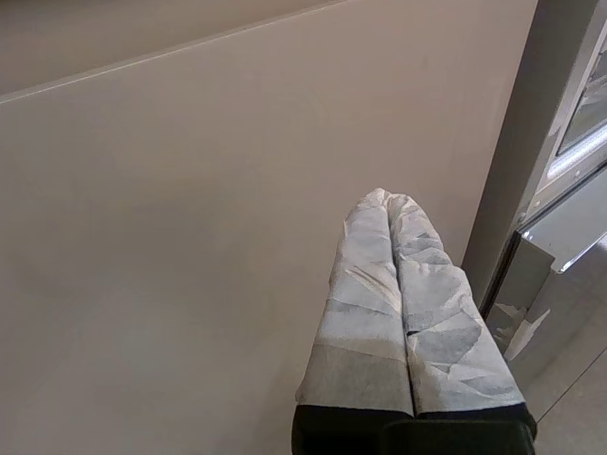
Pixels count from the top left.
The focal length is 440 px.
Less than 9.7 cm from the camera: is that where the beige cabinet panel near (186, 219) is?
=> No.
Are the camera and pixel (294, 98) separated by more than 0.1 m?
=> Yes.
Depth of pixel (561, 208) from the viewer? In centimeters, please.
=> 46 cm.
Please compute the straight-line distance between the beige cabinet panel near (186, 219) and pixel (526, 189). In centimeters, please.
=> 33 cm.
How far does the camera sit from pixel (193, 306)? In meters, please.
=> 0.27 m.
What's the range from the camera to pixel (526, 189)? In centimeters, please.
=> 40 cm.
